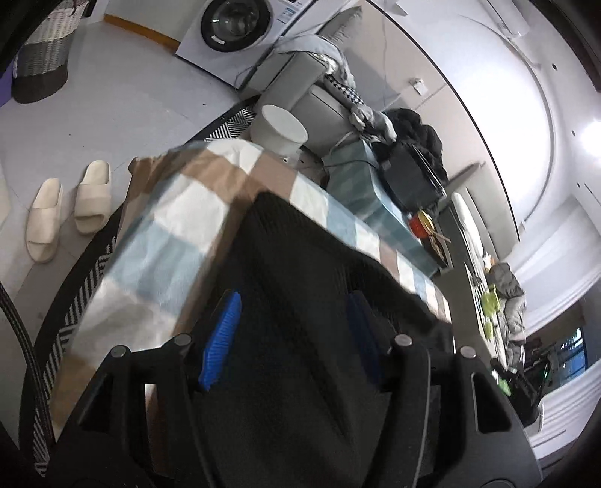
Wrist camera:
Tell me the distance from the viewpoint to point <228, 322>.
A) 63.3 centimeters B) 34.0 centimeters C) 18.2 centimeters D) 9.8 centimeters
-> D)
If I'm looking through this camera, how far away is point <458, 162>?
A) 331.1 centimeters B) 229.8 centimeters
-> B)
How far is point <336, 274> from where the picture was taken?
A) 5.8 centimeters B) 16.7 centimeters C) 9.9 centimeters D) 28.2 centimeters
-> D)
